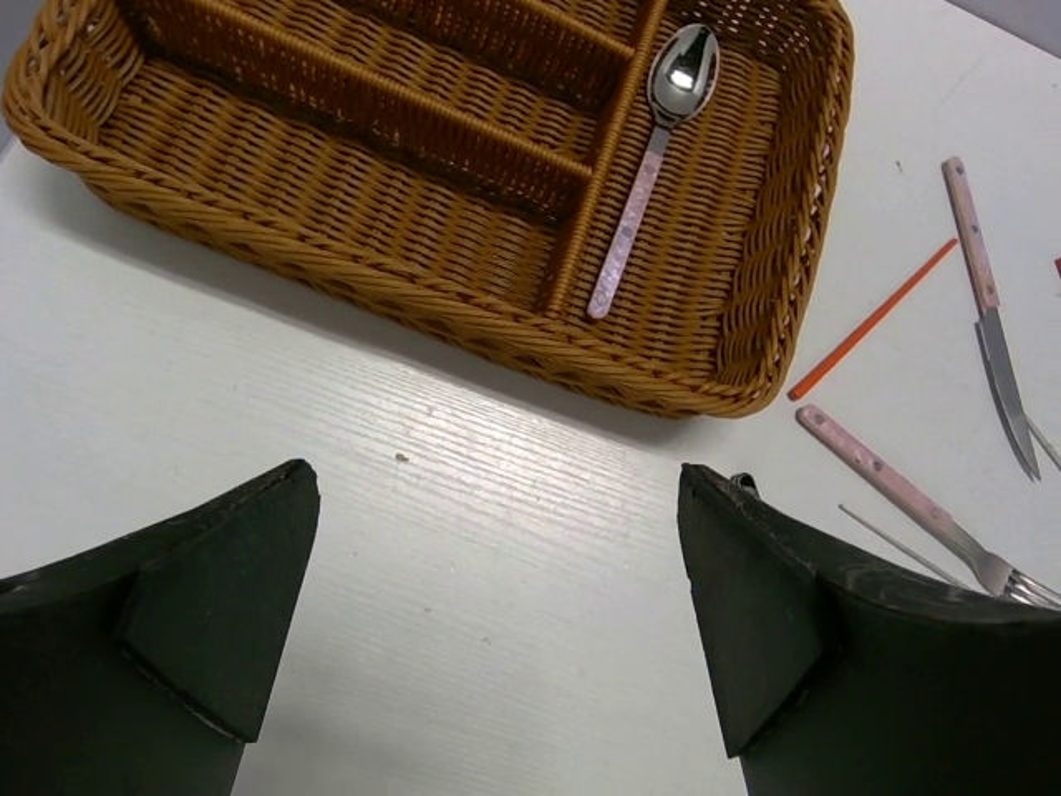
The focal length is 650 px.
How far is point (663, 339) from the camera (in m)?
0.386
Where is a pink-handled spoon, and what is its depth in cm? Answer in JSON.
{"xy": [644, 183], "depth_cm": 39.5}
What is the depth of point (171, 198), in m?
0.293
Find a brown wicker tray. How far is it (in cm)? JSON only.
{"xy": [415, 307], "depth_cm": 31.1}
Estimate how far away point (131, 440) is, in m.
0.322
